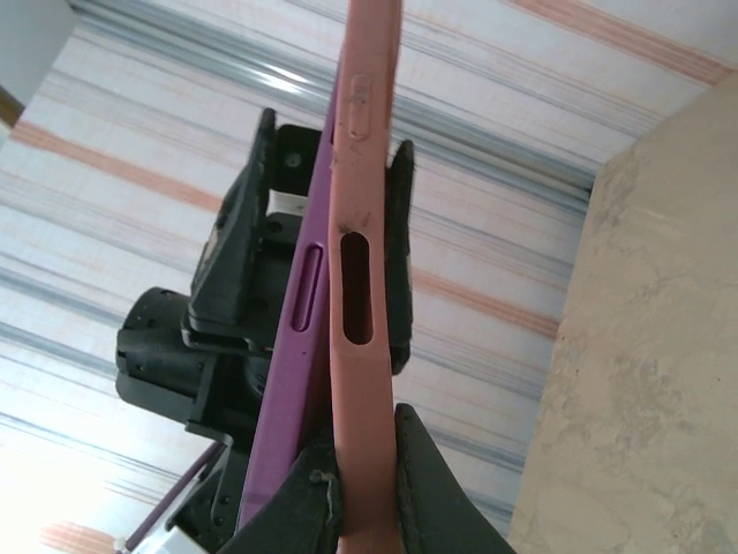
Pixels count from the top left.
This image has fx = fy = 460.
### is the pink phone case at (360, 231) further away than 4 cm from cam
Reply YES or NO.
YES

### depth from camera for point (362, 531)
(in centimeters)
7.1 cm

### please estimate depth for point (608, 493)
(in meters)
0.464 m

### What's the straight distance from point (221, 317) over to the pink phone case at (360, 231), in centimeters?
12.6 cm

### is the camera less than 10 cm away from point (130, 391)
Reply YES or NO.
NO

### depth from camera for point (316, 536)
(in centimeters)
5.7 cm

